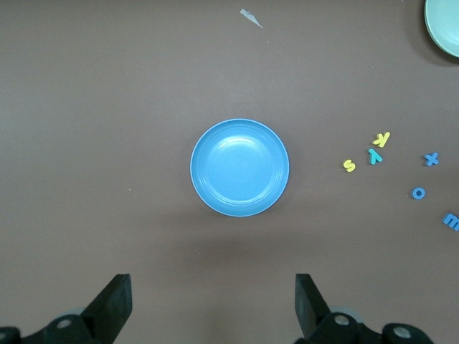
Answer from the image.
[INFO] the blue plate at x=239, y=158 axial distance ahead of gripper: 40.8 cm
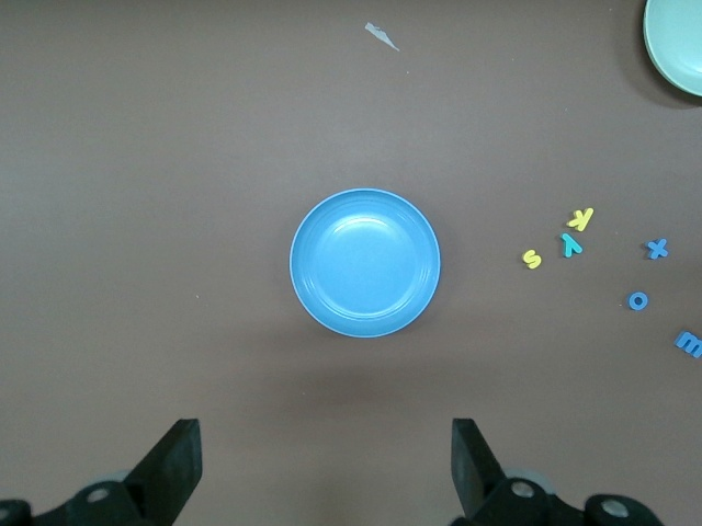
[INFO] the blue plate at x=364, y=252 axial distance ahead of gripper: 41.0 cm
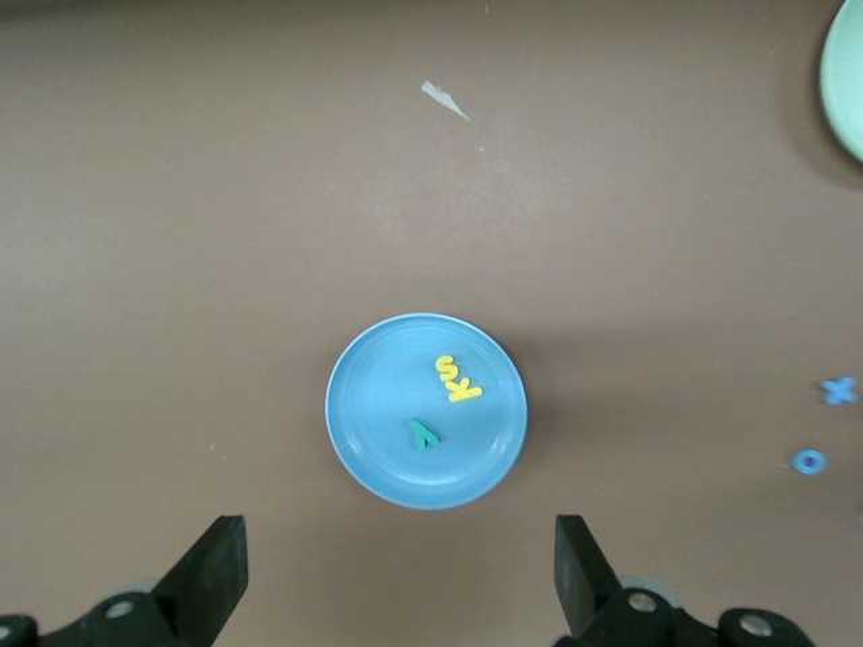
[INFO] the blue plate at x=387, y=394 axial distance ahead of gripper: 35.6 cm
